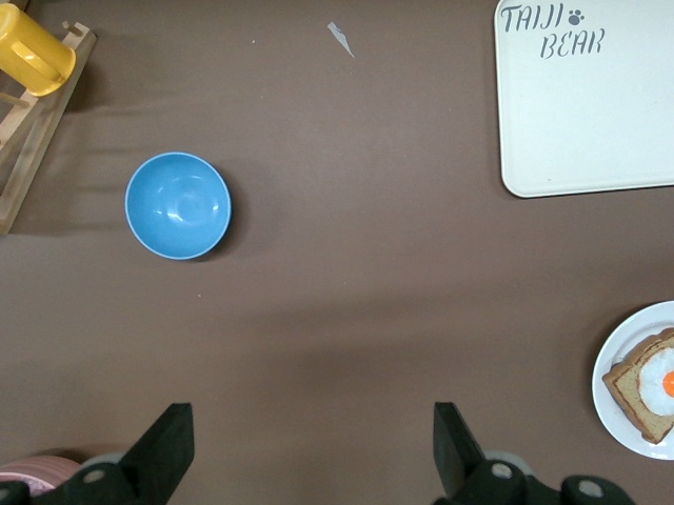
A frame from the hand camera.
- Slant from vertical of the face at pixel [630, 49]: 90°
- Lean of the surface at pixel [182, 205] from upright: 79°
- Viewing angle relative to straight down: 6°
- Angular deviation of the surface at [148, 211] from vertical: 42°
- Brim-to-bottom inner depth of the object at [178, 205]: 4.2 centimeters
